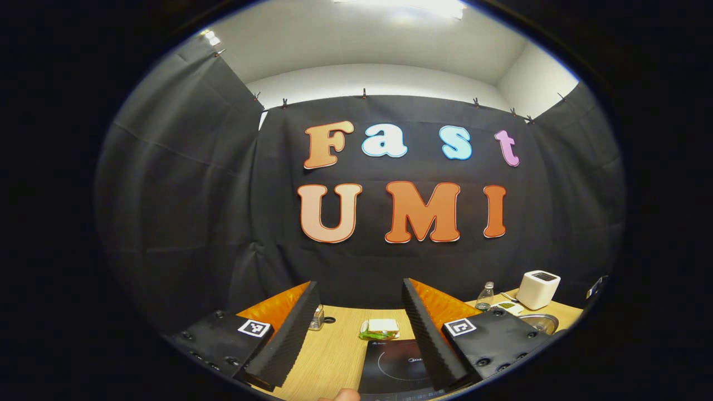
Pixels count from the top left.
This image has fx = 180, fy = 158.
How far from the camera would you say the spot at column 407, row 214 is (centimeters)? about 81.5 cm
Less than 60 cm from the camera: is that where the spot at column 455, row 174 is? no
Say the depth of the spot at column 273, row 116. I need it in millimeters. about 1088 mm
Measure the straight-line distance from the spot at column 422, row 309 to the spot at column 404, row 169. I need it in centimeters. about 86.5 cm
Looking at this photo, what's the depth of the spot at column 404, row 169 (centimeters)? about 87.9 cm
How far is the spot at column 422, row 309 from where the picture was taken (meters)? about 0.086 m
